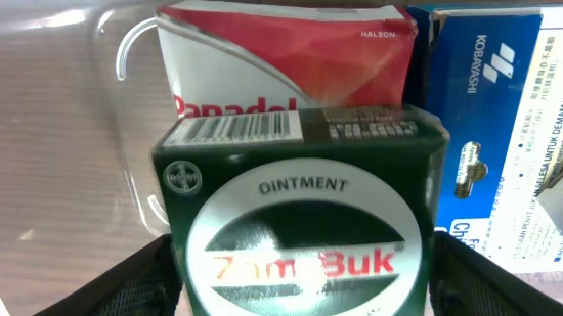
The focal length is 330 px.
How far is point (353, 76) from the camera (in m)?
0.088
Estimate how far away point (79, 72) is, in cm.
13.2
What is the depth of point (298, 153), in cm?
7.1
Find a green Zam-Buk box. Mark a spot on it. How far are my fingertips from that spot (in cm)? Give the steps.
Where the fingertips would meet: pixel (293, 250), depth ≈ 9.5 cm
Green Zam-Buk box: pixel (300, 187), depth ≈ 7.4 cm
Forward = object depth − fingertip depth = 7.4 − 9.5 = -2.1 cm
Right of the fingertips ≈ 0.2 cm
Down from the fingertips ≈ -2.2 cm
Total distance = √(forward² + right² + down²) = √((-2.1)² + 0.2² + (-2.2)²) = 3.0 cm
